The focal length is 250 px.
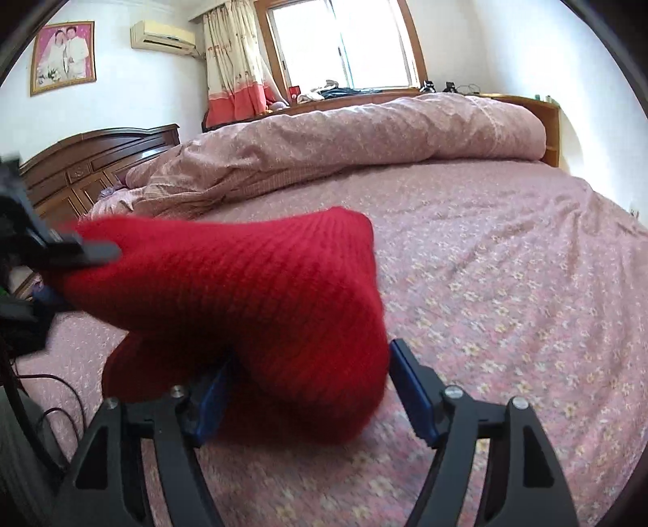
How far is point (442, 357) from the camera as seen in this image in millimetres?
149

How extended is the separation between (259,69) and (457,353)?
279.4 cm

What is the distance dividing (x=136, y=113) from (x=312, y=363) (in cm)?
218.3

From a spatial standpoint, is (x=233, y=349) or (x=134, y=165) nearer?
(x=233, y=349)

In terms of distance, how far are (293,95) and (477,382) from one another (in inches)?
111.43

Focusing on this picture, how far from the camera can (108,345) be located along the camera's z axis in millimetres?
232

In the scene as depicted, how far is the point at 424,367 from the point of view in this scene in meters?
0.088

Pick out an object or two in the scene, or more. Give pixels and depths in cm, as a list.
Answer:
- pink bed (506, 259): 20.7 cm

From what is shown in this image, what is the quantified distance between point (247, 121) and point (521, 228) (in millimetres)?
2507

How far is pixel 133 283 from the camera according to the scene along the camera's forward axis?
9.0cm

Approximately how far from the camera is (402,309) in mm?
198

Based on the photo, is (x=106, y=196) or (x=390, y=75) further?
(x=390, y=75)

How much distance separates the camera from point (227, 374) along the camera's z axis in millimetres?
95

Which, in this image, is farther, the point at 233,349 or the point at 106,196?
the point at 106,196

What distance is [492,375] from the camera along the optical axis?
123 millimetres

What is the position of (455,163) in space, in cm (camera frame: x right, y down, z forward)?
(36.3, -29.2, 51.4)

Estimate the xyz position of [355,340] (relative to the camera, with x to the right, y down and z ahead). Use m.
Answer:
(0.017, 0.025, 0.097)

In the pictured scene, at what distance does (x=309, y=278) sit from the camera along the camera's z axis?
9.4cm
